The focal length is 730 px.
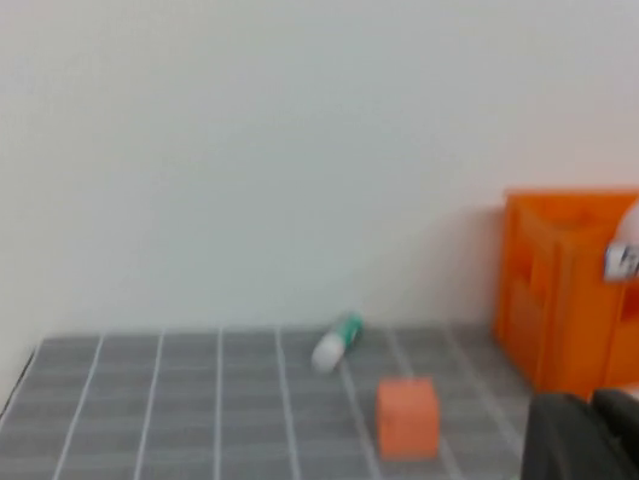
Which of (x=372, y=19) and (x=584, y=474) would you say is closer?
(x=584, y=474)

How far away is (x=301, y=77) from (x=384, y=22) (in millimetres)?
65

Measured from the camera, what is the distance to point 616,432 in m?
0.096

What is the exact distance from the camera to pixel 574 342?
458 mm

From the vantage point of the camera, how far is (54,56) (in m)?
0.472

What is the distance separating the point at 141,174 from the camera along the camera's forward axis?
19.94 inches

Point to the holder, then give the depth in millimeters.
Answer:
[593,287], 443 millimeters

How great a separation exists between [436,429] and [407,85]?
0.232m

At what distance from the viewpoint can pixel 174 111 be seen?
494mm

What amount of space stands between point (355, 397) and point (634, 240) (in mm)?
196

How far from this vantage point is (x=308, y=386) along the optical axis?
49.2 centimetres

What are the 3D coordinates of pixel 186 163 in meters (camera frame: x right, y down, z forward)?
(-0.093, -0.053, 0.508)

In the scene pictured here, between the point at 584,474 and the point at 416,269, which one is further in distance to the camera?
the point at 416,269

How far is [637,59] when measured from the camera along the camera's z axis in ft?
1.715

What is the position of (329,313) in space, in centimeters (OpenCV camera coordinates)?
(0.8, 5.8, 56.7)

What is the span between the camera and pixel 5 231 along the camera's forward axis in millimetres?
510

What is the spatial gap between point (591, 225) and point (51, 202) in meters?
0.386

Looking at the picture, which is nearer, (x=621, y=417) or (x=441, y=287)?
(x=621, y=417)
